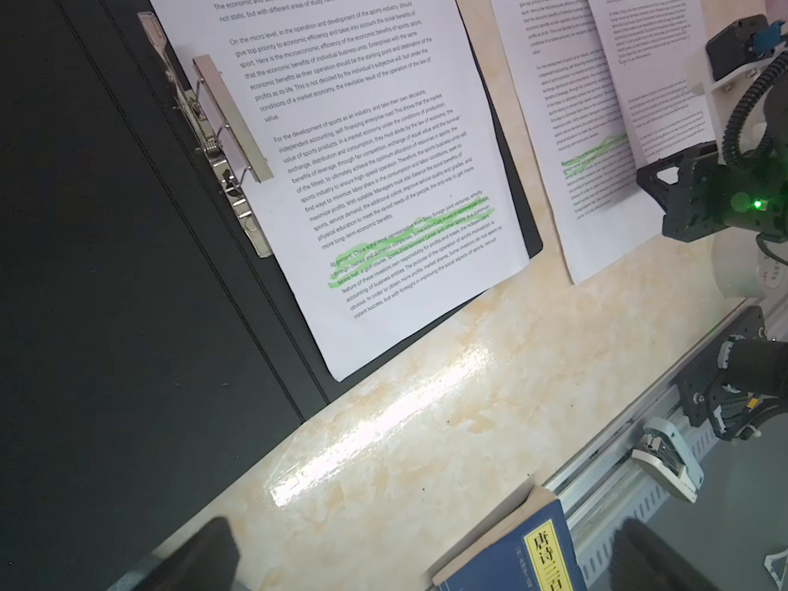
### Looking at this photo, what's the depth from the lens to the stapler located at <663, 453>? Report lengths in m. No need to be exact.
0.43 m

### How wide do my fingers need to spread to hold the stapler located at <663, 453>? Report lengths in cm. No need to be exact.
5 cm

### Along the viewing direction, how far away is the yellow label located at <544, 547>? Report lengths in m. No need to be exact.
0.36 m

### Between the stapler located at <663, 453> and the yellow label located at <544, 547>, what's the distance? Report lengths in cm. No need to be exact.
18 cm

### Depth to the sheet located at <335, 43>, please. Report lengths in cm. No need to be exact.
28 cm

